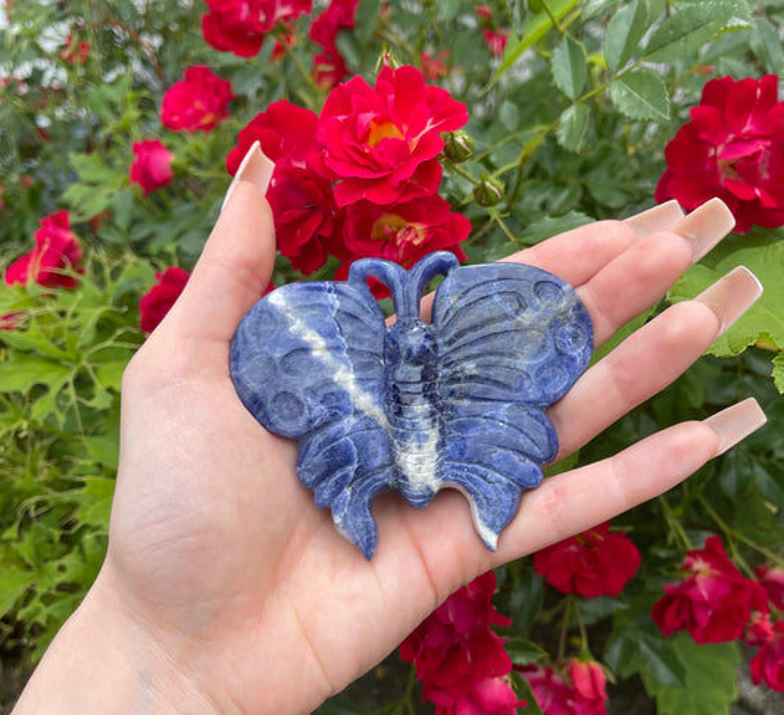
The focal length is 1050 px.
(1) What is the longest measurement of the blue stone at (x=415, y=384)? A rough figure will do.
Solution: Along its longest axis, the blue stone at (x=415, y=384) measures 81 millimetres.
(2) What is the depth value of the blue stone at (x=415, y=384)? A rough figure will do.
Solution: In this image, the depth of the blue stone at (x=415, y=384) is roughly 244 millimetres.
